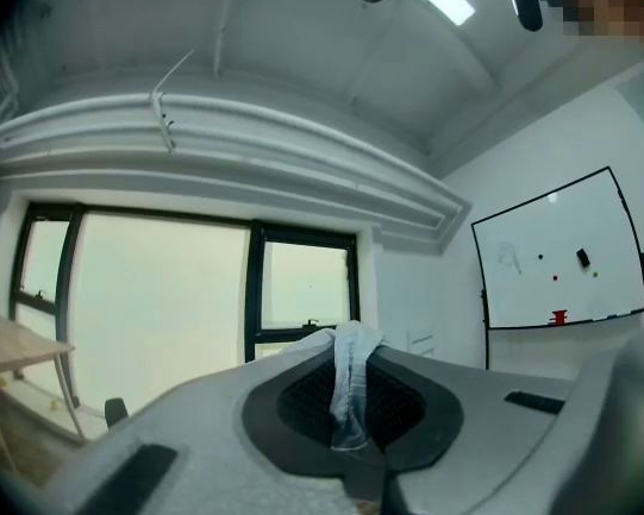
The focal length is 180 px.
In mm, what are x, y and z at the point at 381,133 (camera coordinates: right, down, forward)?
(653, -1417, 1727)

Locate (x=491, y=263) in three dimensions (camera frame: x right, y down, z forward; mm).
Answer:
(1282, 52, 1035)

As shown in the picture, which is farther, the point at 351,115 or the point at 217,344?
the point at 351,115

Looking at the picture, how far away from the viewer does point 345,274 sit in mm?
1624

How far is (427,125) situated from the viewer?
1.755 m

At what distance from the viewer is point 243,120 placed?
2.345 feet

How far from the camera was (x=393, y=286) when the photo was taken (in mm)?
1420

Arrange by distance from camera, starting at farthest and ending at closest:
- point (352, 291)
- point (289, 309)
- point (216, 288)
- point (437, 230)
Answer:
point (437, 230)
point (352, 291)
point (289, 309)
point (216, 288)

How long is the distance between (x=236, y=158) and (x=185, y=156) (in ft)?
1.148

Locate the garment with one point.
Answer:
(348, 399)

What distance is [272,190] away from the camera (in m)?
1.211

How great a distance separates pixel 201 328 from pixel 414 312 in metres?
1.714

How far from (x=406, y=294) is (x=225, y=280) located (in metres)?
1.473

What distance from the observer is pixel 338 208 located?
1386 mm

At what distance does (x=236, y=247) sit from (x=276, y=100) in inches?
52.10

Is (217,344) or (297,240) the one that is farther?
(297,240)

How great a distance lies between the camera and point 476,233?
1156mm

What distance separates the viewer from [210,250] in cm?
125.3
